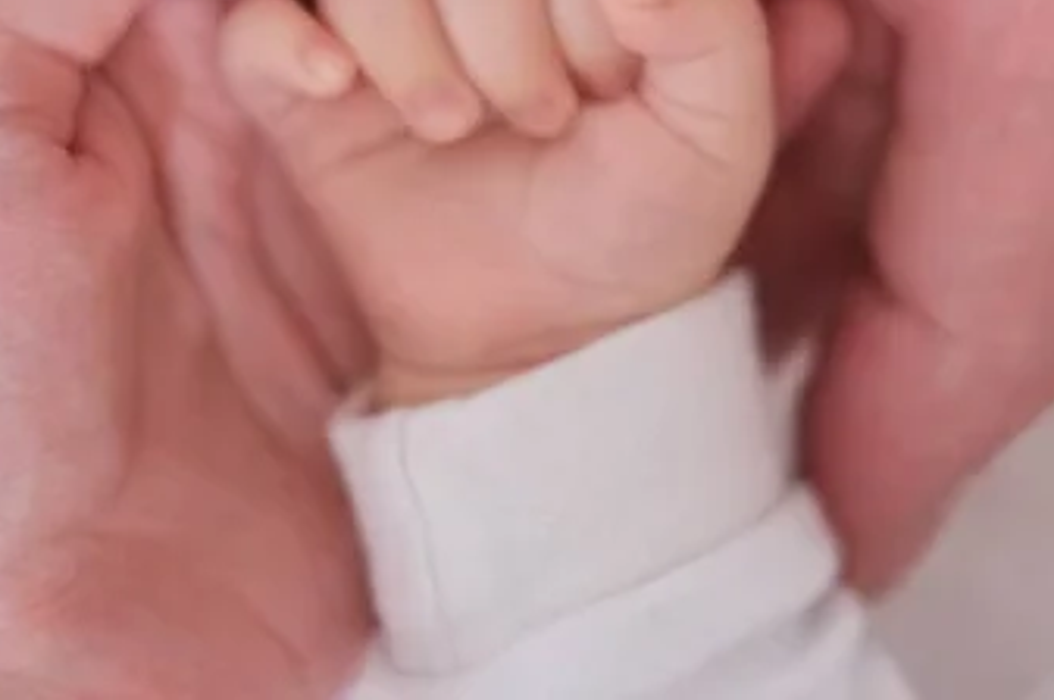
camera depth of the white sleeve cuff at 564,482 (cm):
36.1
